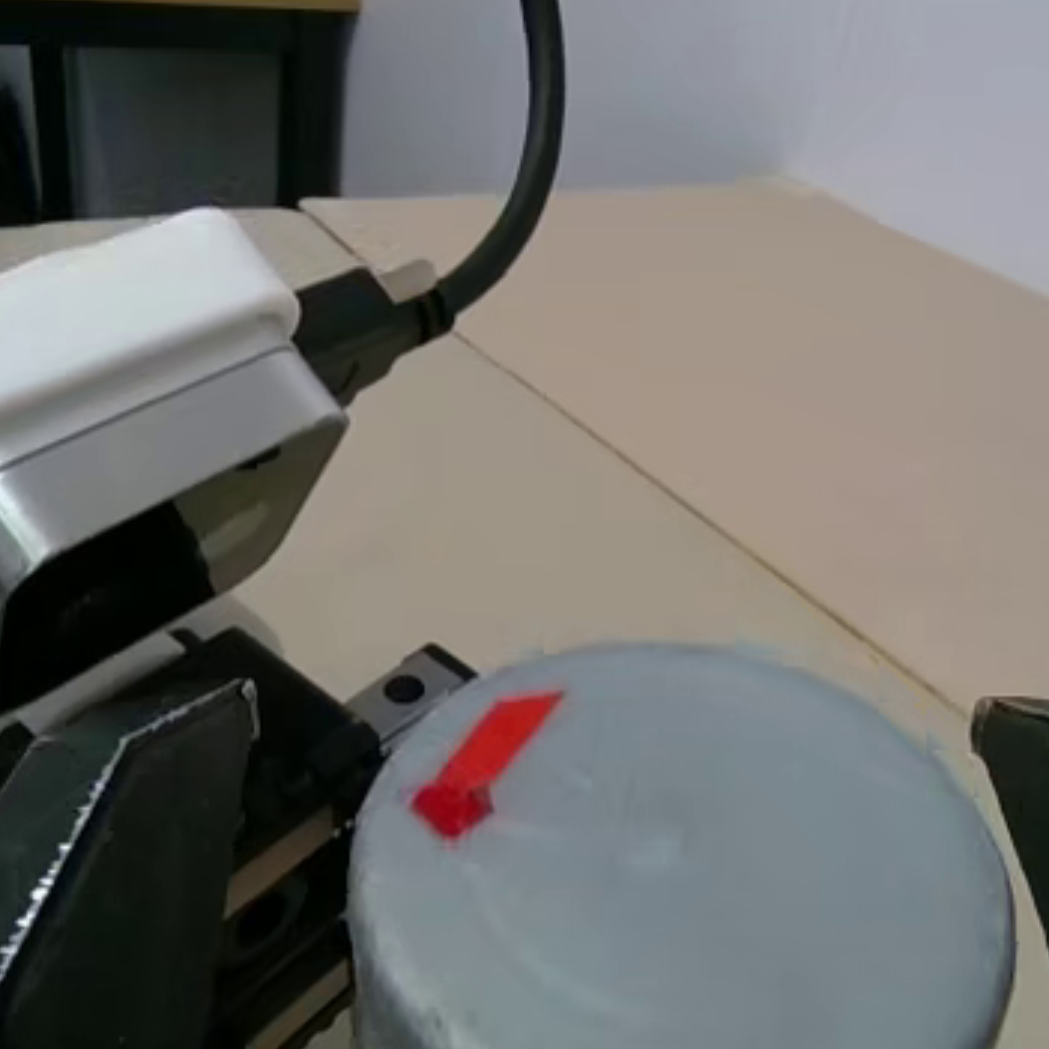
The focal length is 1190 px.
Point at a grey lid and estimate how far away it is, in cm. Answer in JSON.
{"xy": [694, 993], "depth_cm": 7.5}
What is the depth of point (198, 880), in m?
0.084
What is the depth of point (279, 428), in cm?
11.4
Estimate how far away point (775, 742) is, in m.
0.094
